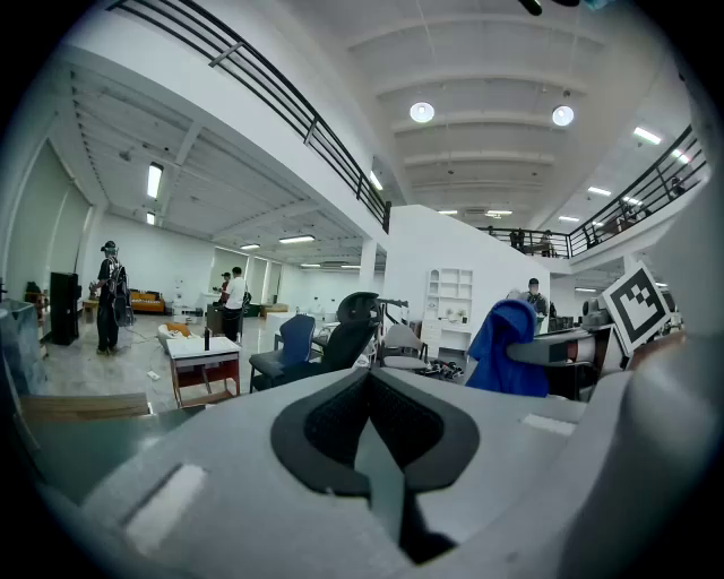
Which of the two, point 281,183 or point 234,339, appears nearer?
point 281,183

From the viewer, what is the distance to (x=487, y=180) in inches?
206.69

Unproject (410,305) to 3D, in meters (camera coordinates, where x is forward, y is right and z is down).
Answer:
(3.896, 1.061, 0.454)

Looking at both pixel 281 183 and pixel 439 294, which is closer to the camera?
pixel 281 183

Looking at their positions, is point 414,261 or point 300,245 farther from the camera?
point 300,245

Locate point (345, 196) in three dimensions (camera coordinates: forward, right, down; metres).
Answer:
(2.587, -0.309, -1.474)

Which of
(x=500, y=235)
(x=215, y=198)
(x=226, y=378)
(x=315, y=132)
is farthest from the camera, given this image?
(x=500, y=235)

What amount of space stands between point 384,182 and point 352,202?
319.9cm

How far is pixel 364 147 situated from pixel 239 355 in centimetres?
482.4

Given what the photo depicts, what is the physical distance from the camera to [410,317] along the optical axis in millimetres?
3835

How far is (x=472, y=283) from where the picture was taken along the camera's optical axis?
11.140 feet

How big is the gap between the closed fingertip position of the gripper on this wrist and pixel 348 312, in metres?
0.72

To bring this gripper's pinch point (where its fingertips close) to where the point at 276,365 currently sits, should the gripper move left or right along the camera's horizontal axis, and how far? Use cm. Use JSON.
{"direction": "left", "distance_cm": 73.8}

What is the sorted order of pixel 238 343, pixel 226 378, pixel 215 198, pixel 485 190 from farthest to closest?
pixel 485 190
pixel 238 343
pixel 215 198
pixel 226 378

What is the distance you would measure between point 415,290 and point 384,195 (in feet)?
12.99

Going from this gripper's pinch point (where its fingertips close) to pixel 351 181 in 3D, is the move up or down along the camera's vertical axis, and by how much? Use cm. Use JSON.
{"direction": "up", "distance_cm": 217.1}

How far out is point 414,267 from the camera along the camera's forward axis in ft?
13.23

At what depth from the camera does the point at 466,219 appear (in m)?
7.34

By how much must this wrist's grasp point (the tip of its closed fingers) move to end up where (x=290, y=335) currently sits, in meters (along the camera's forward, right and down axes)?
(1.513, -0.763, 0.444)

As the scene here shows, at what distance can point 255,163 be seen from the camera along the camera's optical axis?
173.0 cm

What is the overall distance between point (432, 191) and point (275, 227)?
664.1cm

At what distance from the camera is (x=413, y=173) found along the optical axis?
6020 millimetres

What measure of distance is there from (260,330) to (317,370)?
442.5 cm

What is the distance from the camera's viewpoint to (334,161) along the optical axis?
2.55m

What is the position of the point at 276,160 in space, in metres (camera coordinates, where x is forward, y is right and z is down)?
(1.430, -0.918, -1.324)

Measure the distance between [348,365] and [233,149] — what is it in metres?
2.67

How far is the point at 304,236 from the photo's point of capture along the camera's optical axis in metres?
3.76
